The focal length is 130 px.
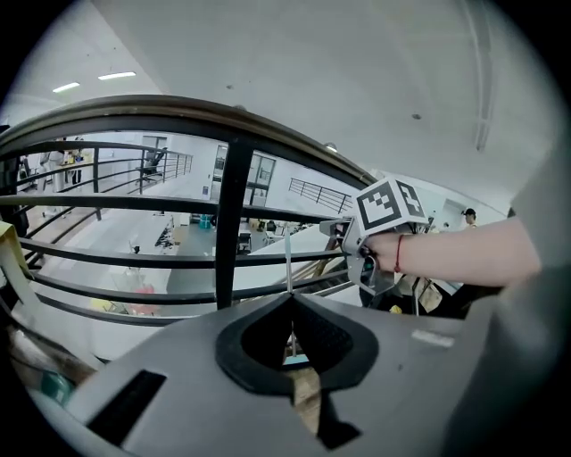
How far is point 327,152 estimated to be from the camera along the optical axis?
0.365 metres

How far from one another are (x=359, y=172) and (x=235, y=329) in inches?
22.49

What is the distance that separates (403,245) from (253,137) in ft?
1.149

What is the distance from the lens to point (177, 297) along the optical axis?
374 millimetres

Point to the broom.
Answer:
(288, 263)

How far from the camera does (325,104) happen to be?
2.661 meters

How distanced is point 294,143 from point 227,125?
0.165m

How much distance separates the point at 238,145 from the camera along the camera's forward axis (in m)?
0.266

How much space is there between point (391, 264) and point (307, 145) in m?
0.334

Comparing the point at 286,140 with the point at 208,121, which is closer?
the point at 208,121

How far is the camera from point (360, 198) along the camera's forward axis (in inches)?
7.02

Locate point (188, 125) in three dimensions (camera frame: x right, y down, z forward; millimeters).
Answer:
(-202, -208, 197)

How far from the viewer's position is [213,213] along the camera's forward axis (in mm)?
315

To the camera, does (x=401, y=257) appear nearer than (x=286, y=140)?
Yes

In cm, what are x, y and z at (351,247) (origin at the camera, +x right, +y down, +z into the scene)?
(9.4, 3.0, 18.7)

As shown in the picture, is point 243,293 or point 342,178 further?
point 243,293

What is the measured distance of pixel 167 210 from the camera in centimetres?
25.7

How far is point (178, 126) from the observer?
18.9 centimetres
